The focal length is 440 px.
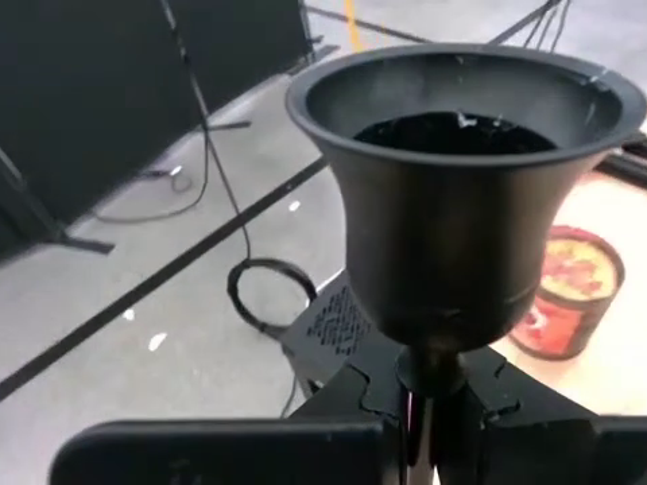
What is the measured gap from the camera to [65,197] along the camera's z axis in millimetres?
1888

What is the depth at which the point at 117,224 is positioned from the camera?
6.327 ft

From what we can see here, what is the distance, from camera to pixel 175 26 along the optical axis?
2.00 metres

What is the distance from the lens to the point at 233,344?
141.8cm

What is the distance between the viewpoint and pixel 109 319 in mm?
1575

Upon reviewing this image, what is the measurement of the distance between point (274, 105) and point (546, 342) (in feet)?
7.55

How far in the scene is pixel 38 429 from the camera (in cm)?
133.0

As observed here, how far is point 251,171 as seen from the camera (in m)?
2.05

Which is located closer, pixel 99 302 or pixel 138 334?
pixel 138 334

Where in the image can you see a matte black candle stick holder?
[464,202]

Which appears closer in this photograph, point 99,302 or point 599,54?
point 99,302

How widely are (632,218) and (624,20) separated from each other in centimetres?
301.4

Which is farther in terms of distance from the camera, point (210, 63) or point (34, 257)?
point (210, 63)

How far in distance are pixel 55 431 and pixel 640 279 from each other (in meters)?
1.50

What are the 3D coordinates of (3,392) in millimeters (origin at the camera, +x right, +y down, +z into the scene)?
(-986, 467, 1436)

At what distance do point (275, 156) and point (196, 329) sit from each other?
95.0 centimetres

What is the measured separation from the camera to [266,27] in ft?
7.88

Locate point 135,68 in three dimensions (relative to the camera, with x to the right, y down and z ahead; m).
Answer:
(-0.788, -0.737, 1.924)
